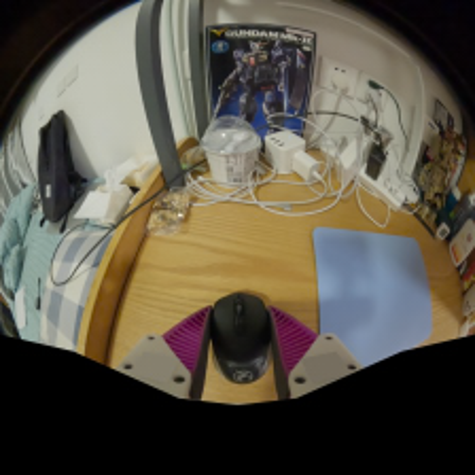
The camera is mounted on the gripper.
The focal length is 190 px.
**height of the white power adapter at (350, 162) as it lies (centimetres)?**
9.3

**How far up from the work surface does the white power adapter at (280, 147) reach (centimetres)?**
6.1

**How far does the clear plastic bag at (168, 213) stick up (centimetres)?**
2.4

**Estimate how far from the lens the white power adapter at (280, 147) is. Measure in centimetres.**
28.9

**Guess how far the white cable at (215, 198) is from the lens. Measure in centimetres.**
29.1

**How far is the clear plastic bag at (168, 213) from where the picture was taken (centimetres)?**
26.5

